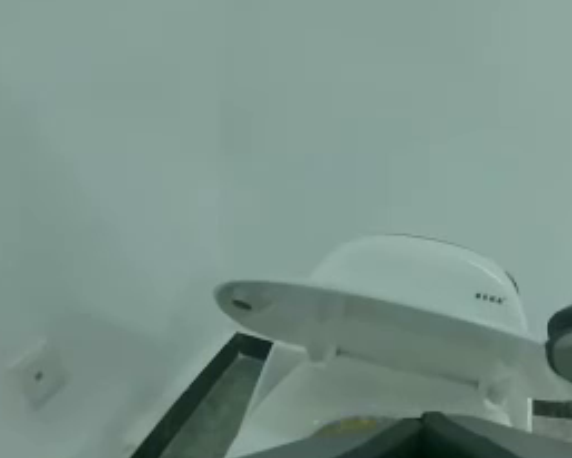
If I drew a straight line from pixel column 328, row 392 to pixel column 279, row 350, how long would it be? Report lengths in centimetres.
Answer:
10.0 centimetres
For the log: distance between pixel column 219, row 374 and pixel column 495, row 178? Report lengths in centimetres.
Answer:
93.0 centimetres
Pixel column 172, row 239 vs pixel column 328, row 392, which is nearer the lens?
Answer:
Pixel column 328, row 392
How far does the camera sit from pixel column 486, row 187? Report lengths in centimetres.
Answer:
61.9 centimetres
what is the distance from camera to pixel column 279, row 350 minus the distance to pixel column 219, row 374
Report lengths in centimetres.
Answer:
-51.1 centimetres
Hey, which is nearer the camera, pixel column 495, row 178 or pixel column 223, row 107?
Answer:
Pixel column 495, row 178
